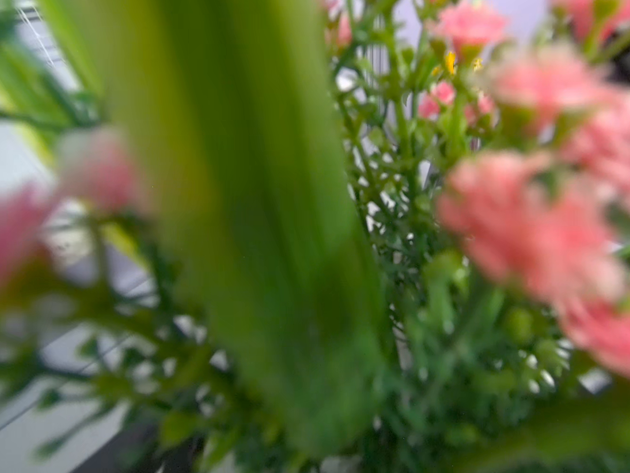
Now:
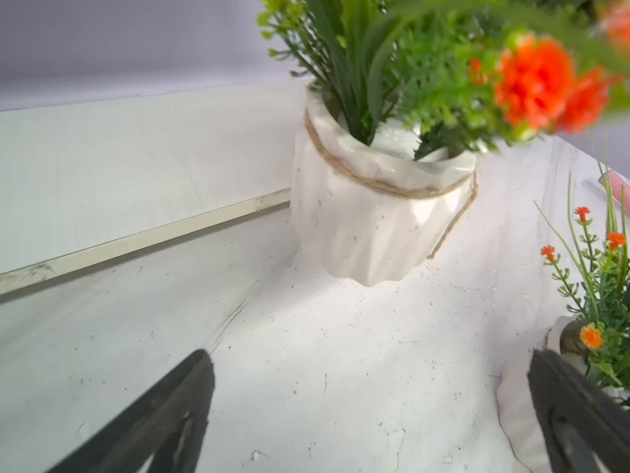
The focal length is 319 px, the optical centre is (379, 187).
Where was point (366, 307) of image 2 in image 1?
out of view
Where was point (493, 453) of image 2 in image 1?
out of view
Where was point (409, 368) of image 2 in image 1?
out of view
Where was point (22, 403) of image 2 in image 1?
out of view
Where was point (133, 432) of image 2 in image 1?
on the gripper
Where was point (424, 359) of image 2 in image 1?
out of view
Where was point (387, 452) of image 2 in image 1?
out of view
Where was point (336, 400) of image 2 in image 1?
out of view
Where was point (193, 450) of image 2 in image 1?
on the gripper
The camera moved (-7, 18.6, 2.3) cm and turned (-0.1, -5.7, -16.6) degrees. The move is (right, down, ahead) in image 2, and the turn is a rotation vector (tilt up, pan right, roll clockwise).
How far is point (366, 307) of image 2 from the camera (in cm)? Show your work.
Match in image 1: out of view, so can't triangulate
Depth ~ 29.4 cm
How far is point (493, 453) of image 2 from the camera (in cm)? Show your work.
Match in image 1: out of view, so can't triangulate
Depth ~ 22.9 cm
